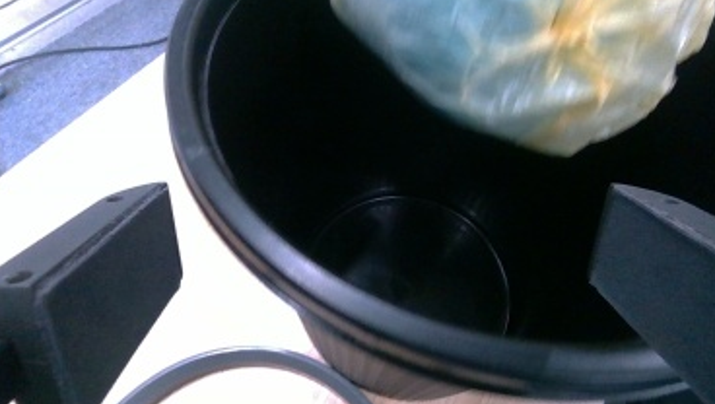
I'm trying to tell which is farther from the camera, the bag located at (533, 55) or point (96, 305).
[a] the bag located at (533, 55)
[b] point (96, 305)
a
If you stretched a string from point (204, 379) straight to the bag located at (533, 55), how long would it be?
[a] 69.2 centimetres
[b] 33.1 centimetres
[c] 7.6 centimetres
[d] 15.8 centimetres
b
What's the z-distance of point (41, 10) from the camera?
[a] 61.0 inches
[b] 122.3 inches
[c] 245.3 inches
a
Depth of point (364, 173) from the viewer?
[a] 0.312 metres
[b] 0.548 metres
a
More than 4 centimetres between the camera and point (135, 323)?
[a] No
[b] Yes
b
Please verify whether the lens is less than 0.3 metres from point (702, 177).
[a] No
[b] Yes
b
